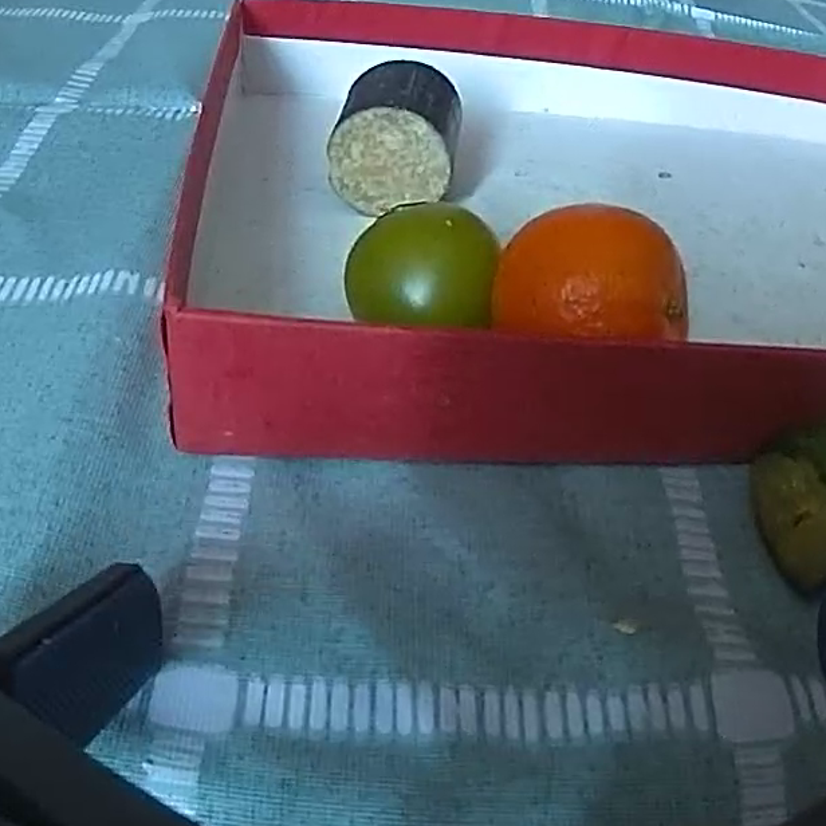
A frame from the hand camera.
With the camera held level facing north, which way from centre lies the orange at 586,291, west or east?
east

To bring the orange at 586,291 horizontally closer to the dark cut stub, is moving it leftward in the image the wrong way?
no

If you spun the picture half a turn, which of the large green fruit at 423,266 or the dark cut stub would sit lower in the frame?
the dark cut stub

